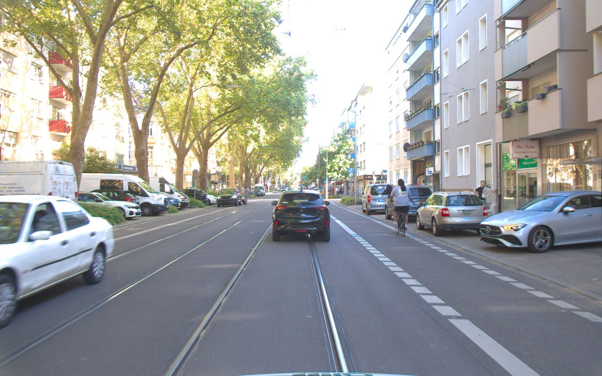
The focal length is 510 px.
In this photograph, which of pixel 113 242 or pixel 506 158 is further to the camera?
pixel 506 158

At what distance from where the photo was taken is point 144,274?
9.24m

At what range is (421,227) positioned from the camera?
19930mm

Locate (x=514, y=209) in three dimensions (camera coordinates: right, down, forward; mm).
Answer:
(5791, 661, 14064)

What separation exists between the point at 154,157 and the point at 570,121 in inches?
2657

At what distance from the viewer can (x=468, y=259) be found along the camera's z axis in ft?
39.0

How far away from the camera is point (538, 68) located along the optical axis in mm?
21871

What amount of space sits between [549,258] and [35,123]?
40595mm

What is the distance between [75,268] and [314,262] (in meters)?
4.89

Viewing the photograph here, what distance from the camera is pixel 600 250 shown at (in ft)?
40.3

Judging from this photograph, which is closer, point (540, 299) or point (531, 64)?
point (540, 299)

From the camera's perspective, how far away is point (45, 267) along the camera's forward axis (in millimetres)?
6439

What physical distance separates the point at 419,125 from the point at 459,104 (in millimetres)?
10711

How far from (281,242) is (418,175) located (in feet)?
116

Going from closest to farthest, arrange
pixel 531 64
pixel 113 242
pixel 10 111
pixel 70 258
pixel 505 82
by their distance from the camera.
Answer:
pixel 70 258 < pixel 113 242 < pixel 531 64 < pixel 505 82 < pixel 10 111

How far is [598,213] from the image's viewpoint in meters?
12.9

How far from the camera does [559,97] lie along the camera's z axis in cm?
1851

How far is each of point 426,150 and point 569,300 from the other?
112ft

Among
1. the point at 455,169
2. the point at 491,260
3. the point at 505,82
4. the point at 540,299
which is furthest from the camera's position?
the point at 455,169

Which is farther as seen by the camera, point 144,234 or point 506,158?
point 506,158

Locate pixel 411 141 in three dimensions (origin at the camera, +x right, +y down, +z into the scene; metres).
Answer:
(10.08, -3.95, 48.28)

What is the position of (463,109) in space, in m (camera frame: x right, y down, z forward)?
(10.22, -4.67, 32.81)

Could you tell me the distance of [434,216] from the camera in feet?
58.3
